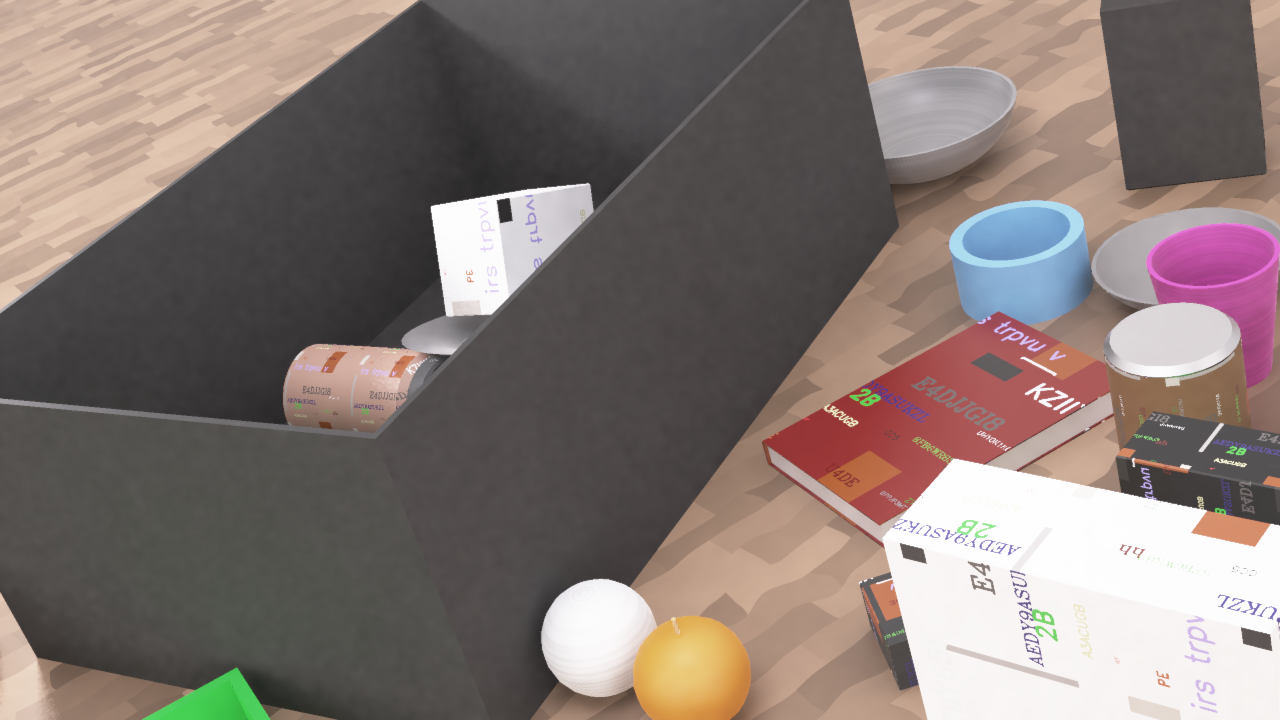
Input: What's the distance to the ball at column 596, row 636 from the camera position?
Output: 101cm
Input: Can you tell me which is farther away, the cup at column 1223, row 264 or the box at column 502, row 242?
Output: the box
Input: depth check: the surface at column 608, row 83 vs the surface at column 285, row 602, which is farther
Output: the surface at column 608, row 83
Input: Of the surface at column 191, row 635 and the surface at column 250, row 417, which one is farther from the camera?
Output: the surface at column 250, row 417
Input: Find the depth of the surface at column 991, row 511.
Output: 74cm
Input: How far away does the surface at column 283, row 244 sit from the point where this was shot?
Output: 142cm
Input: Depth of the surface at column 273, row 275 from the viewer?
Output: 141cm
Input: What is the direct line distance between the cup at column 1223, row 264 and the box at column 502, row 242?
Output: 50cm
